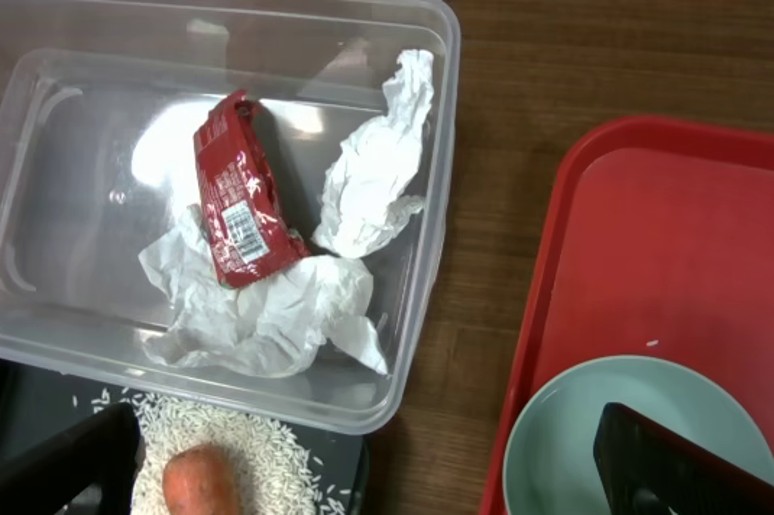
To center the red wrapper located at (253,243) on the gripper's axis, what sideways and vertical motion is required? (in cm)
6.6 cm to the left, 3.4 cm down

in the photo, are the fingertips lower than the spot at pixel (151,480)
no

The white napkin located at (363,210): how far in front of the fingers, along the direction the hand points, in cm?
17.1 cm

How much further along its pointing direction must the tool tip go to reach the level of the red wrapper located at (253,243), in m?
0.170 m

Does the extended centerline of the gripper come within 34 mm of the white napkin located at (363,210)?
yes

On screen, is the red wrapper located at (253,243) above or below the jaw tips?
above

